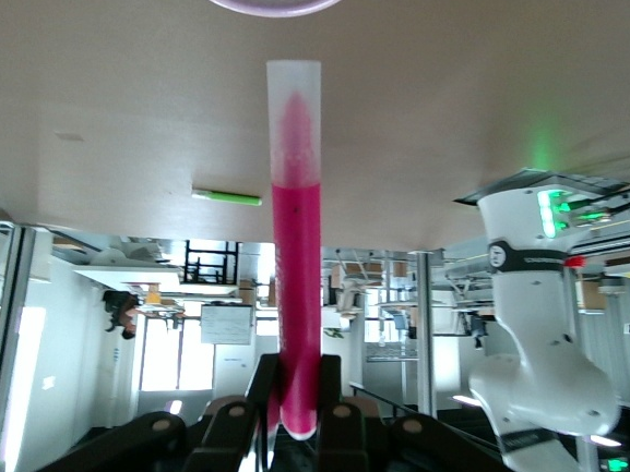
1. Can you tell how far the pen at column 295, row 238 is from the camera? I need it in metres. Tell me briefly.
0.135 m from the camera.
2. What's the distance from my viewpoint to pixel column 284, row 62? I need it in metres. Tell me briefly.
Roughly 0.123 m from the viewpoint.
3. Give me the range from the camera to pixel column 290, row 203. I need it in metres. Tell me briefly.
Looks like 0.133 m.
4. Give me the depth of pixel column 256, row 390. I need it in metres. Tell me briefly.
Estimated at 0.134 m.
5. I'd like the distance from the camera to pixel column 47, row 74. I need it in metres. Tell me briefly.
Its depth is about 0.413 m.
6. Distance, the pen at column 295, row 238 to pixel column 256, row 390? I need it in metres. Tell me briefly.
Around 0.049 m, point to point.
